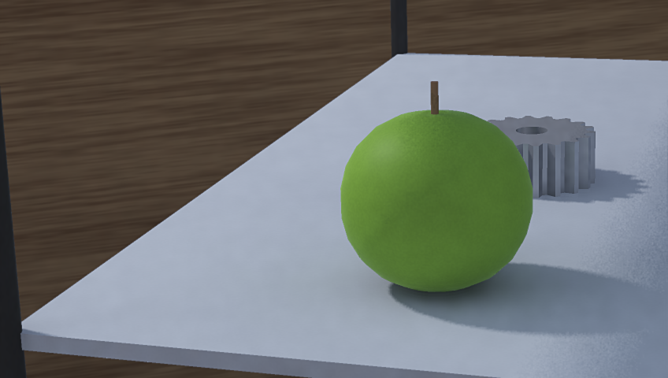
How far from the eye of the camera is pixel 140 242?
22.40 inches

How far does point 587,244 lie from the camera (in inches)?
21.69

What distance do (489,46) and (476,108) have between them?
35.8 centimetres

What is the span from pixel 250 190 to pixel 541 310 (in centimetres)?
17.4

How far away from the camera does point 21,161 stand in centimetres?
102.6

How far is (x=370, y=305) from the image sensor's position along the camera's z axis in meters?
0.499

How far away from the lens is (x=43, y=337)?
1.586ft

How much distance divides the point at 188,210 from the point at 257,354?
152 millimetres

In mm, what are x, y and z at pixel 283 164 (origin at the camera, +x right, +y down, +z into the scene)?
(-21, -10, 665)

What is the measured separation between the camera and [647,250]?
543 mm

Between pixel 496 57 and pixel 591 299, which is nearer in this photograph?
pixel 591 299

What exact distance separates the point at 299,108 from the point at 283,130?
0.018 m

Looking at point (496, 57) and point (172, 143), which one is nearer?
point (496, 57)

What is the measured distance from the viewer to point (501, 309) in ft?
1.614

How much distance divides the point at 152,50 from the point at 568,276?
1.839ft

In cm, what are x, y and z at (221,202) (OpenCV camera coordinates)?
(-4.3, 0.5, 61.5)

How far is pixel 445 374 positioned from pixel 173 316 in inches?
3.76

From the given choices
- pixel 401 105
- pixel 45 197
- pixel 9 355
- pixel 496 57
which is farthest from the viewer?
pixel 45 197

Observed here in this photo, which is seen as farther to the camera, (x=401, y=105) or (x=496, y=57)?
(x=496, y=57)

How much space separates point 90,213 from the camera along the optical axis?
1.048 m

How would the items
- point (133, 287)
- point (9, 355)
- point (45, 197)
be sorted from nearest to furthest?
point (9, 355)
point (133, 287)
point (45, 197)

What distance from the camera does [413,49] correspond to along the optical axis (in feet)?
3.568

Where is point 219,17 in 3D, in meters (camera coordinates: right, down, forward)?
(-0.074, -0.111, 1.041)
